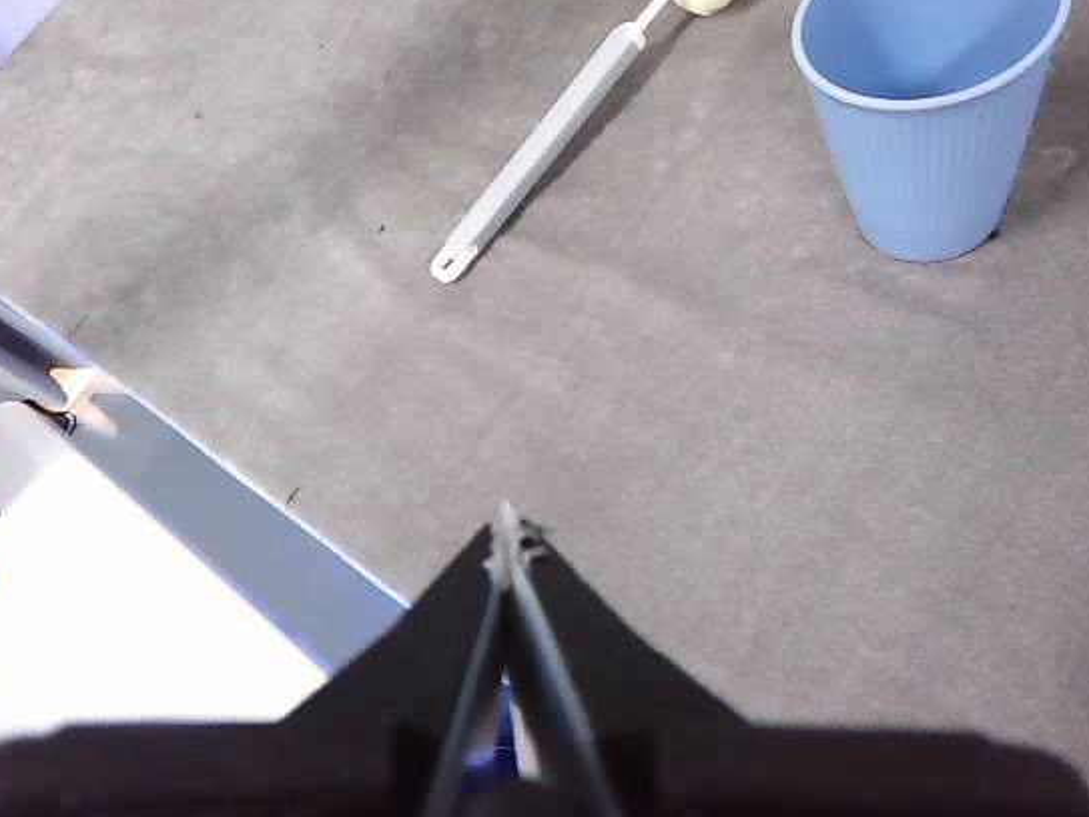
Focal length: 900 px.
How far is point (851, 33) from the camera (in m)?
0.335
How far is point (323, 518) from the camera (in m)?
0.426
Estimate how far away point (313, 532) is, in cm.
42.3
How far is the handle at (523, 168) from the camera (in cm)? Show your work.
Actual size ≈ 16.4 cm
Opposite edges: (436, 278), (638, 26)
Apparent size = √((638 - 436)² + (278 - 26)²) = 323 px
Distance from the camera = focal length × actual size / apparent size = 900 × 16.4 / 323 = 45.7 cm
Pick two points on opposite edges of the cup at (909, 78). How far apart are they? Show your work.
Actual size ≈ 8.1 cm
Opposite edges: (793, 41), (1032, 118)
Apparent size = √((1032 - 793)² + (118 - 41)²) = 251 px
